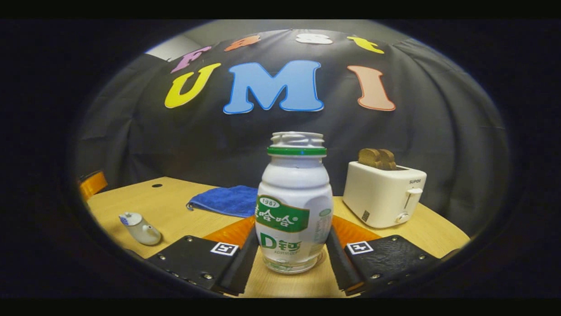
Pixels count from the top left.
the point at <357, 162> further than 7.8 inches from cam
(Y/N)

Y

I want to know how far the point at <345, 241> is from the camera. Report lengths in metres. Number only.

0.075

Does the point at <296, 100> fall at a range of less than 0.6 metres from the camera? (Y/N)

Y

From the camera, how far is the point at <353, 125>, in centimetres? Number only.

40.3

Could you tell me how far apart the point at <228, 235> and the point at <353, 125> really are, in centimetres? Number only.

47.1

